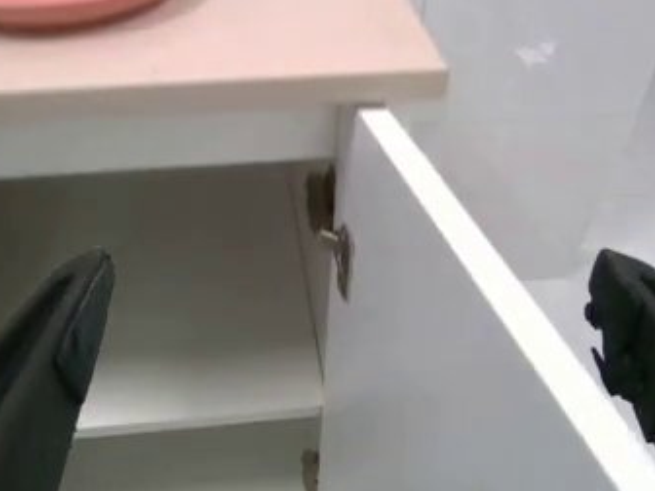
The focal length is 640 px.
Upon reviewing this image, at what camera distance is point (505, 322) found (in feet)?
0.79

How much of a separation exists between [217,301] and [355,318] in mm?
293

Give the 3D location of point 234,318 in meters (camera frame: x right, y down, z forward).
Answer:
(-0.099, 0.078, 0.669)

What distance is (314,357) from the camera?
2.091 ft

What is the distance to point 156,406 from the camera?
0.59 metres

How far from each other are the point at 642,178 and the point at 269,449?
1140mm

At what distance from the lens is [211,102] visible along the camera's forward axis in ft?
1.06

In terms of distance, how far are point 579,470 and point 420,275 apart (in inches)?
4.76

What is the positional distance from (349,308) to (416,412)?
10.8cm

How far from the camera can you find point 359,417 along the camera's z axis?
0.47m

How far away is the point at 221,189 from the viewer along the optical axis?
2.642ft

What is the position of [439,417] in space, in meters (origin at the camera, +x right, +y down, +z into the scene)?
(0.055, 0.085, 0.310)

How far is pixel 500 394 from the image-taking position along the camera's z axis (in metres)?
0.25

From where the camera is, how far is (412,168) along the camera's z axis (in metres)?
0.31

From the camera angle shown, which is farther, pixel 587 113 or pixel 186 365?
pixel 587 113

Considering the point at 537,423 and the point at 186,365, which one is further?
the point at 186,365

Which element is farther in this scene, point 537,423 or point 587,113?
point 587,113

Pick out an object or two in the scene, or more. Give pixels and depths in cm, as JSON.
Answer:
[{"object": "white cabinet door", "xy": [511, 441], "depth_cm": 24.6}]
